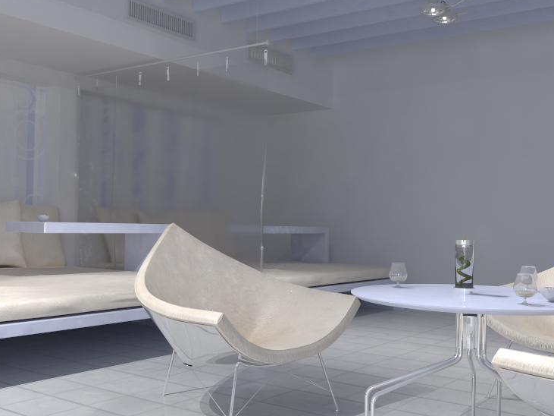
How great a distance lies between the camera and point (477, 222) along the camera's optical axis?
6.22 metres

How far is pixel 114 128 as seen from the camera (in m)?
5.33

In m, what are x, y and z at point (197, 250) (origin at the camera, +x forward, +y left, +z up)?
(2.96, 0.35, -0.19)

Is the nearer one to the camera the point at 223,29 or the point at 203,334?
the point at 203,334

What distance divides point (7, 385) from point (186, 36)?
3152mm

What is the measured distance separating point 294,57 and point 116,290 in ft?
12.2

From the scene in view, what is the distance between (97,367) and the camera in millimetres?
3473

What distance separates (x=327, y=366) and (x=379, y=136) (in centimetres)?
363

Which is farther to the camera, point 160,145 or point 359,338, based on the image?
point 160,145

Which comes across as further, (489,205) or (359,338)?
(489,205)

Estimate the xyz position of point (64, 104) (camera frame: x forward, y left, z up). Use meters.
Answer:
(5.57, 1.77, 0.86)

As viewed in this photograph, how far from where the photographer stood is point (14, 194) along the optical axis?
5.41 metres

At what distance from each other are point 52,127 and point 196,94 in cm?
151

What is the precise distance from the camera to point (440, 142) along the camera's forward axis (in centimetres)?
644

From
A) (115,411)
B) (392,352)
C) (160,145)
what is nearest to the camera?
(115,411)

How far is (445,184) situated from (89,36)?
11.6 ft

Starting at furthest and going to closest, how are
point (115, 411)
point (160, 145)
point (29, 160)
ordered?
1. point (29, 160)
2. point (160, 145)
3. point (115, 411)

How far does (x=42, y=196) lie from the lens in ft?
18.5

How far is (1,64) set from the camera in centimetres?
510

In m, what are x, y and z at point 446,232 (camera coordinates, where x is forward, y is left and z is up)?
(6.38, -1.60, -0.23)

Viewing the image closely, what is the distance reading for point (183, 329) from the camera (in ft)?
7.53

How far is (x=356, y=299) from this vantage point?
2801 millimetres

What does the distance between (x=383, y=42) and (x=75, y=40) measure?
297 cm
